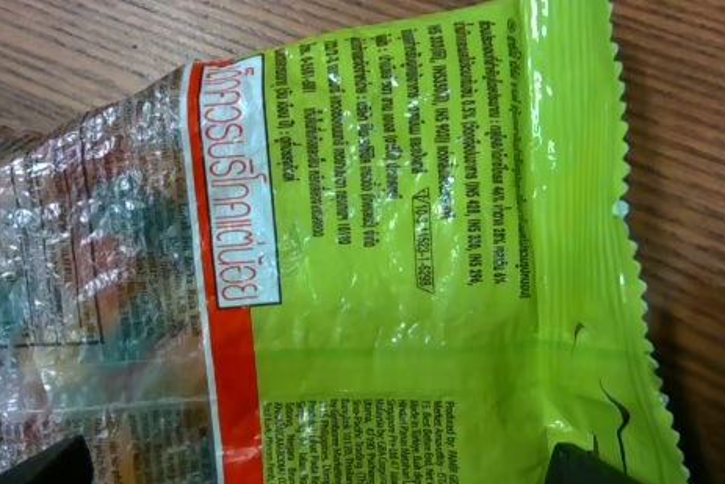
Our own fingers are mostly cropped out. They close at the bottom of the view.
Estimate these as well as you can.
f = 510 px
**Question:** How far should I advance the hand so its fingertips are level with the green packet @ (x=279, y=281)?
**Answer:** 10 millimeters.

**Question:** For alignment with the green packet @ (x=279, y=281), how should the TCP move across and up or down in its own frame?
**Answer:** 7 millimeters to the left and 33 millimeters up.

